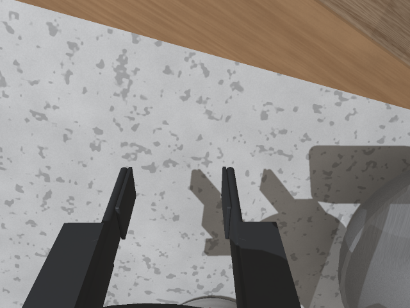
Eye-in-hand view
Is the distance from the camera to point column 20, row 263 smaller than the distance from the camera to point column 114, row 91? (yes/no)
no
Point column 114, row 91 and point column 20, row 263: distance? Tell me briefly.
The estimated distance from point column 20, row 263 to point column 114, row 91 is 6.0 inches.
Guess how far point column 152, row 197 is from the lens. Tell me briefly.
The range from the camera to point column 152, row 197 is 8.5 inches.
